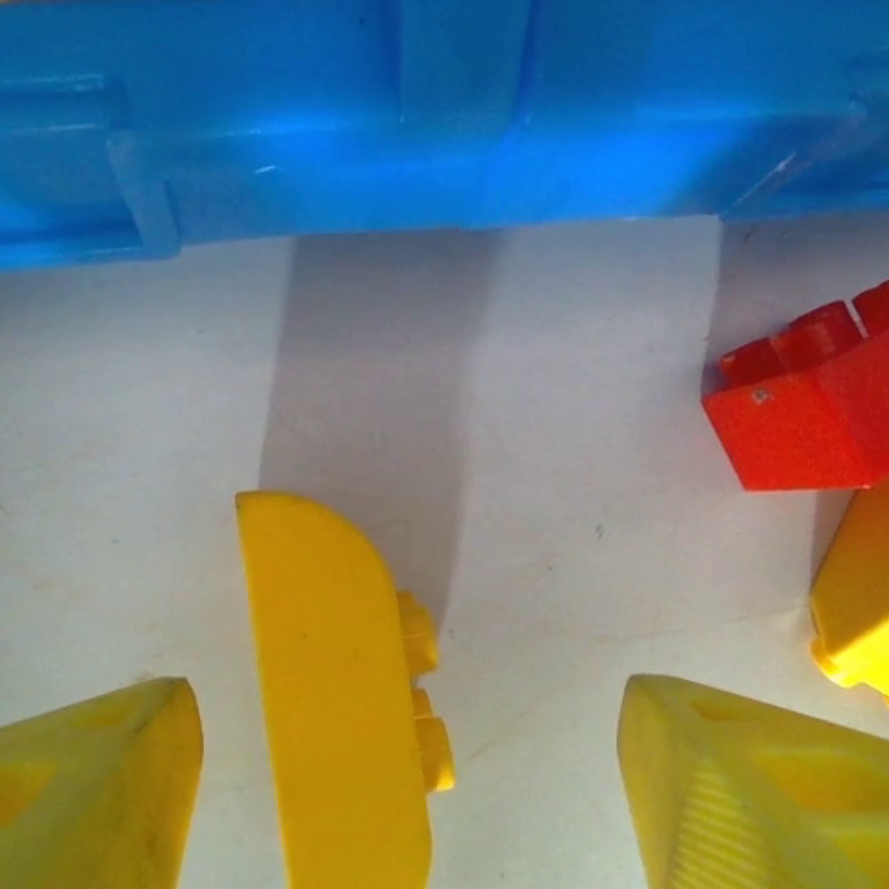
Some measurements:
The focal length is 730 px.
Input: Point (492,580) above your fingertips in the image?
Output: Yes.
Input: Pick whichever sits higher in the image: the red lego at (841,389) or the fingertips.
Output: The red lego at (841,389).
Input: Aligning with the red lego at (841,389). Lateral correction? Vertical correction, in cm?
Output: Right by 6.2 centimeters and up by 3.4 centimeters.
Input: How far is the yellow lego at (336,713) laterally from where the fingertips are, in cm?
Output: Left by 1.0 centimeters.
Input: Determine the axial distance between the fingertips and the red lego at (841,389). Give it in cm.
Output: About 2.8 centimeters.
